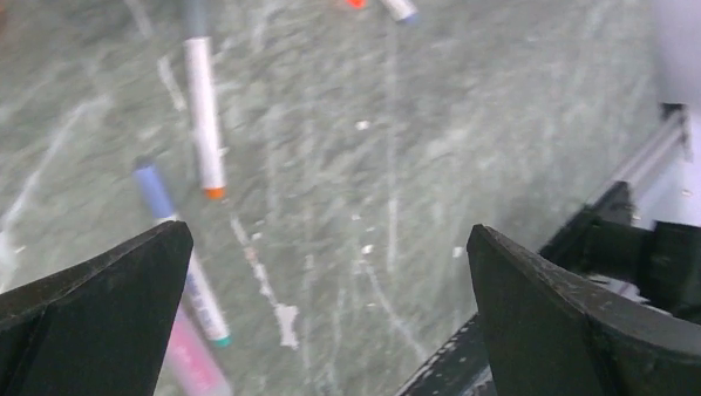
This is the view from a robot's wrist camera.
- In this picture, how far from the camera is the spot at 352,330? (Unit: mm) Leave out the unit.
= 395
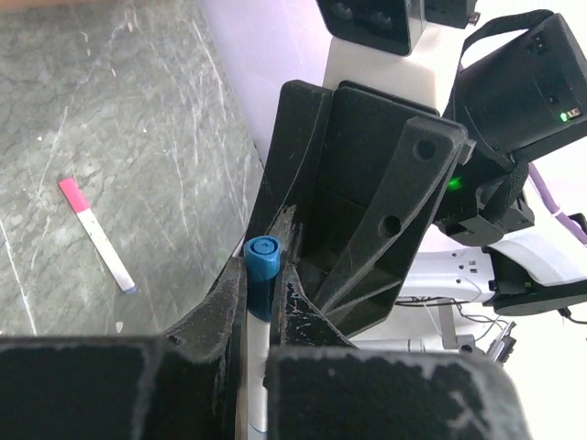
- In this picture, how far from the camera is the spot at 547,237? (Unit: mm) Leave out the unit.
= 355
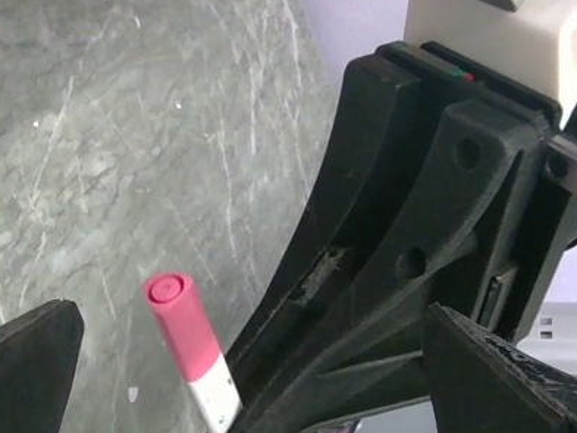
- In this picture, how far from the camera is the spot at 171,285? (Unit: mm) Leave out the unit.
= 152
